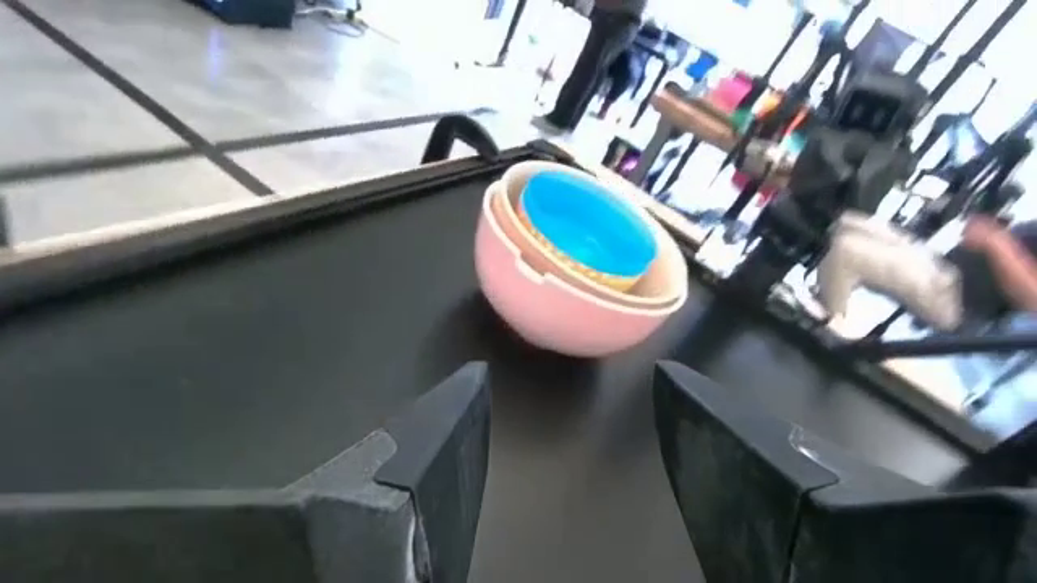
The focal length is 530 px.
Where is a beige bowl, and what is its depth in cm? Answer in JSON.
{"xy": [668, 266], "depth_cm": 45.4}
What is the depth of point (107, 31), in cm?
257.5
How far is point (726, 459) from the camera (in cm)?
7.4
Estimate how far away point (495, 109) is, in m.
4.048
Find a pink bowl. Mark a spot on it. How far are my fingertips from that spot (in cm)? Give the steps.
Where the fingertips would meet: at (571, 387), depth ≈ 11.0 cm
Pink bowl: at (567, 321), depth ≈ 38.7 cm
Forward = object depth - fingertip depth = 38.7 - 11.0 = 27.7 cm
Right of the fingertips ≈ 2.3 cm
Down from the fingertips ≈ 0.0 cm
Total distance = √(forward² + right² + down²) = √(27.7² + 2.3² + 0.0²) = 27.8 cm
